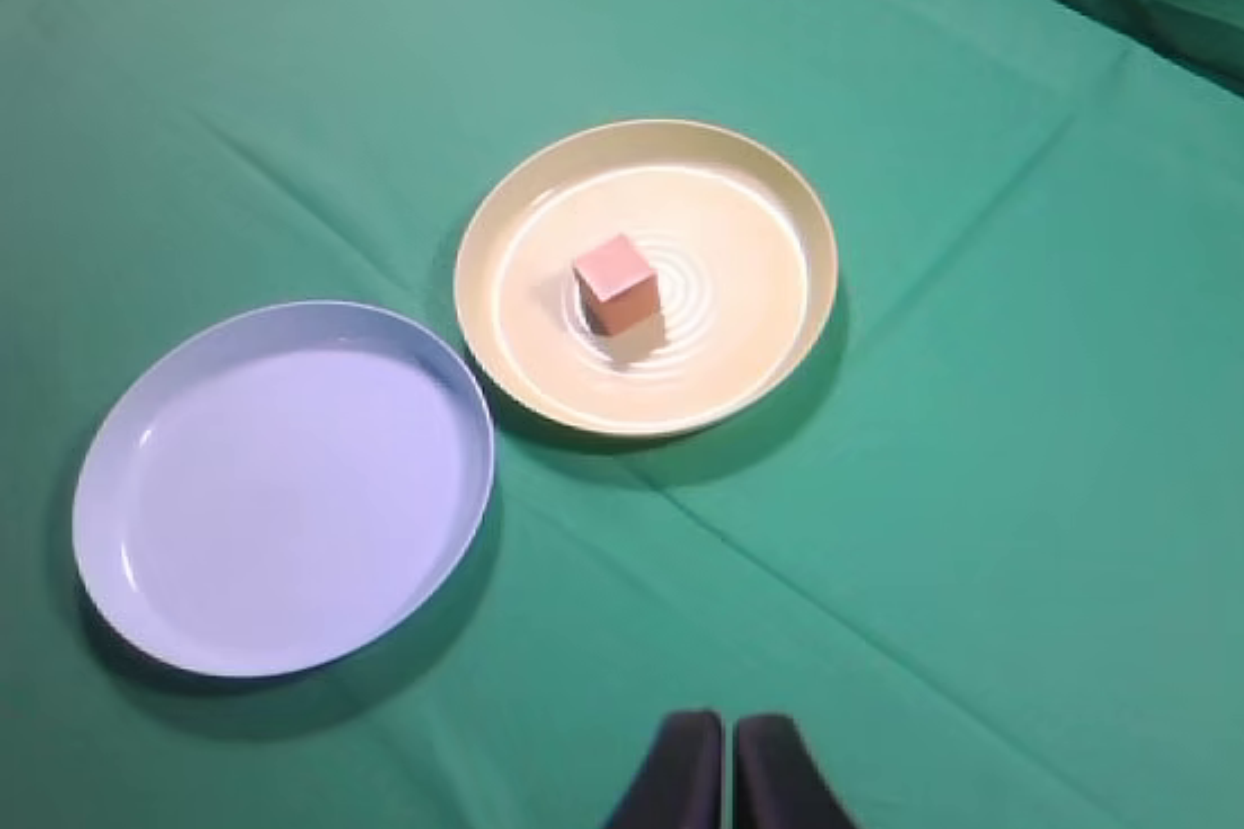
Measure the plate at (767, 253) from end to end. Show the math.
Real size ≈ 18.8 cm
Edge pixels: (456, 279), (837, 279)
Apparent size = 837 - 456 = 381 px
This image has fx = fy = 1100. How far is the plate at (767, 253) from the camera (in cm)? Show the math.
Distance = focal length · real size / apparent size = 1100 · 18.8 / 381 = 54.3 cm
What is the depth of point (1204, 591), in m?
0.473
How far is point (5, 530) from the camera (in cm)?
52.1
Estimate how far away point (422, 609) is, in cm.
48.9
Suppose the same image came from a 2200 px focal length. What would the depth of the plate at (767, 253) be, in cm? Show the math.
Distance = focal length · real size / apparent size = 2200 · 18.8 / 381 = 108.6 cm
